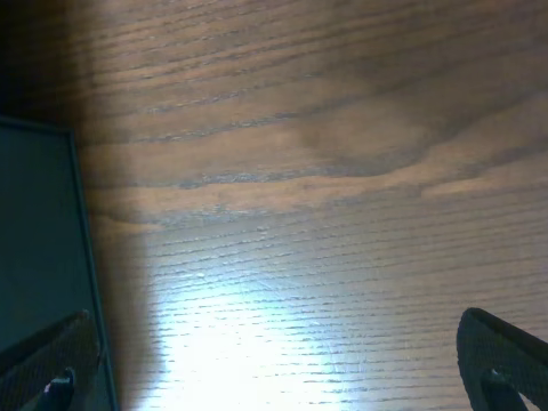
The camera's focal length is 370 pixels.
(1) What is the Euclidean distance between pixel (512, 290) and pixel (81, 362) (meters)? Digits only.
Solution: 0.184
(2) What depth does the camera see pixel (81, 362) at (meters)? Digits only.
Solution: 0.090
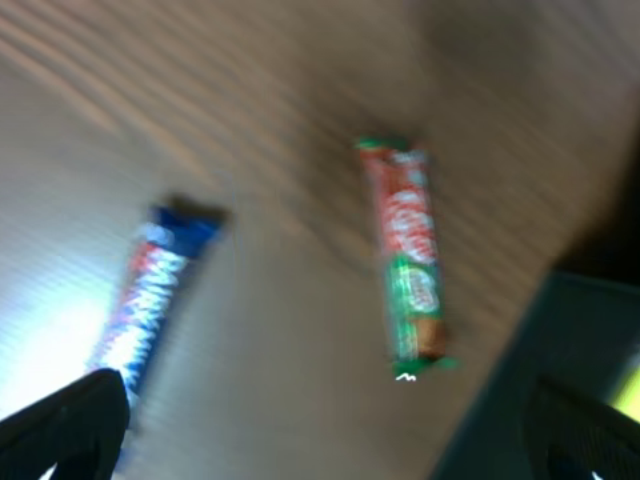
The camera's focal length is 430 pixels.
(3) What is the Euclidean distance between pixel (514, 91) and pixel (351, 275) (meters)? Digits only.
Solution: 0.153
(4) What depth does the camera see pixel (308, 43) at (meters)? Digits only.
Solution: 0.245
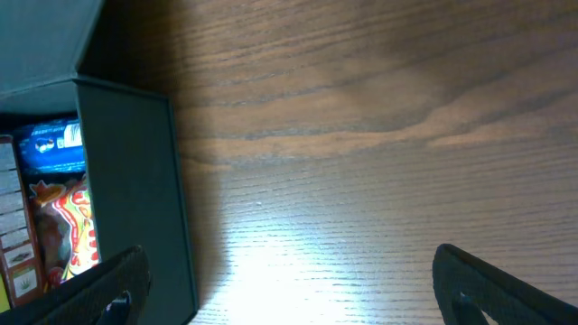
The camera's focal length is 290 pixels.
(5) What is the Euclidean distance between pixel (402, 225) and pixel (79, 188) (meters)? Digits only.
Solution: 0.245
(6) What depth does the camera see pixel (79, 188) at (meters)? Digits only.
Solution: 0.230
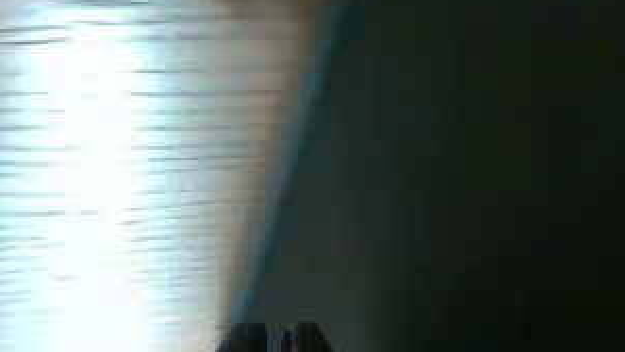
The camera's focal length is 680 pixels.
(7) What is the Euclidean distance between pixel (36, 342) and pixel (196, 23) (meters)? Digits only.
Solution: 0.095
(8) What depth does the camera see pixel (98, 196) at (meters)? Digits only.
Solution: 0.128
